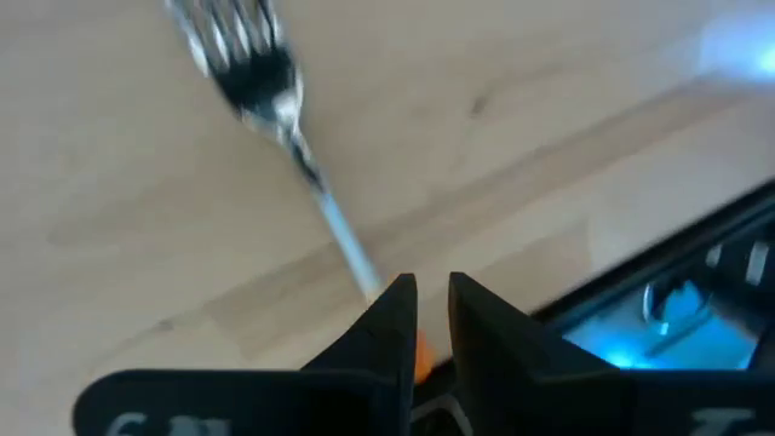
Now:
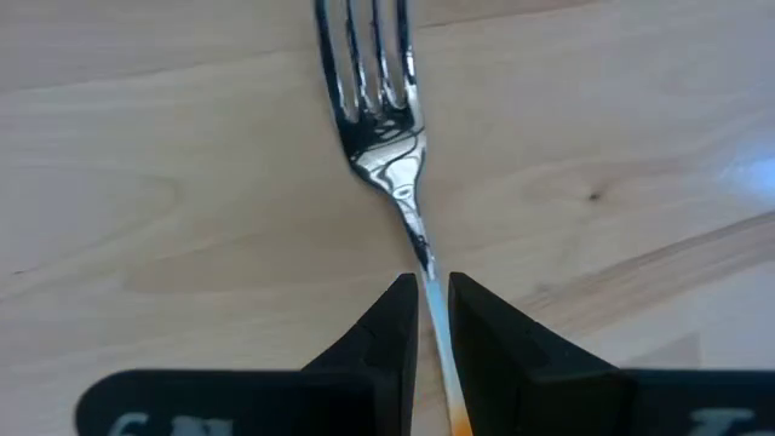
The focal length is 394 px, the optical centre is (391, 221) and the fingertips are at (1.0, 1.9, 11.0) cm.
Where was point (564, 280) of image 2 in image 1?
[456, 187]
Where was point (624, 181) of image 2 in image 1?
[505, 89]
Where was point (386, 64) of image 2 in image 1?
[244, 3]
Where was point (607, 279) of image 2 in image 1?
[496, 180]
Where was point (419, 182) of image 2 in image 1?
[302, 113]
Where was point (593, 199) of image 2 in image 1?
[476, 108]
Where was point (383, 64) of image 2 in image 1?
[239, 8]
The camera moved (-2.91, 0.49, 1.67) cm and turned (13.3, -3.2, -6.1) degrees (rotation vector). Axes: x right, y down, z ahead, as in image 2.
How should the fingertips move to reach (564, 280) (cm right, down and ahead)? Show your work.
Match in image 1: (456, 187)
Lens distortion: small
Without the rotation = (456, 187) rotated by (-13.3, 3.2, 6.1) degrees = (478, 287)
Disparity in x = 478 − 564 = -86 px
Pixels from centre = 478 − 391 = 87 px
Depth = (focal length × move right − pixels from centre × move ahead) / disparity = (394 × (-2.91) − 87 × 1.67) / (-86) = (-1146.54 − 145.29) / (-86) = -1291.83 / (-86) = 15.0 cm
Right of the camera = (x − centre x) × depth / focal length = (564 − 391) × 15.0 / 394 = 6.6 cm
Down from the camera = (y − centre y) × depth / focal length = (280 − 221) × 15.0 / 394 = 2.2 cm
From the fingertips = (right, down, depth) − fingertips = (6.6, 2.2, 15.0) − (1.0, 1.9, 11.0) = (5.6, 0.3, 4.0) cm
Would the fingertips close on that exact spot? no
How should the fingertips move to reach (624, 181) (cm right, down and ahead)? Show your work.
Match in image 1: (505, 89)
Lens distortion: small
Without the rotation = (505, 89) rotated by (-13.3, 3.2, 6.1) degrees = (532, 197)
Disparity in x = 532 − 624 = -92 px
Pixels from centre = 532 − 391 = 141 px
Depth = (focal length × move right − pixels from centre × move ahead) / disparity = (394 × (-2.91) − 141 × 1.67) / (-92) = (-1146.54 − 235.47) / (-92) = -1382.01 / (-92) = 15.0 cm
Right of the camera ≈ 9.0 cm
Down from the camera ≈ -1.6 cm
From the fingertips = (right, down, depth) − fingertips = (9.0, -1.6, 15.0) − (1.0, 1.9, 11.0) = (8.0, -3.5, 4.0) cm
Would the fingertips close on that exact spot? no
